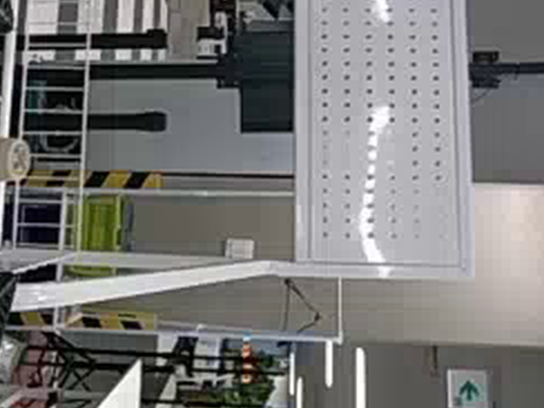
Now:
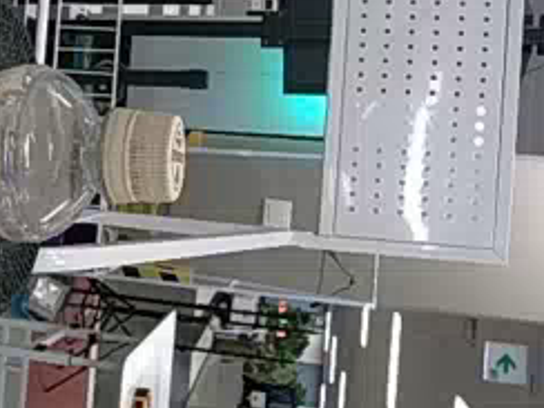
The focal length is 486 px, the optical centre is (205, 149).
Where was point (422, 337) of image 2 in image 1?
[386, 371]
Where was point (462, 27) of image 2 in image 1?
[414, 59]
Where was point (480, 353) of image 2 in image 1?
[443, 382]
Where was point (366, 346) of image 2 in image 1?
[331, 386]
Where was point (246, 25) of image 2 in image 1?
[201, 67]
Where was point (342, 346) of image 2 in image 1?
[307, 388]
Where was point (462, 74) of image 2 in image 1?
[418, 101]
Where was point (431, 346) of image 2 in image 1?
[396, 379]
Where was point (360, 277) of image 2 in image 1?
[325, 312]
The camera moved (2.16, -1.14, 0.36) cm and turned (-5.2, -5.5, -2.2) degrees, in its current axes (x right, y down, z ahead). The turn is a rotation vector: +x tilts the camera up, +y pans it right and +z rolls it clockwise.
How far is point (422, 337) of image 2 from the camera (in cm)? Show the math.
Match in image 1: (386, 371)
Lens distortion: small
With the camera's turn undone = (386, 371) rotated by (5.2, 5.5, 2.2) degrees = (425, 335)
Parallax in x = 425 - 422 = 3 px, too small to triangulate
Depth by eye: about 282.4 cm
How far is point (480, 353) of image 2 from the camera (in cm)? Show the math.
Match in image 1: (443, 382)
Lens distortion: small
With the camera's turn undone = (443, 382) rotated by (5.2, 5.5, 2.2) degrees = (484, 350)
Parallax in x = 484 - 480 = 4 px, too small to triangulate
Depth by eye: about 275.2 cm
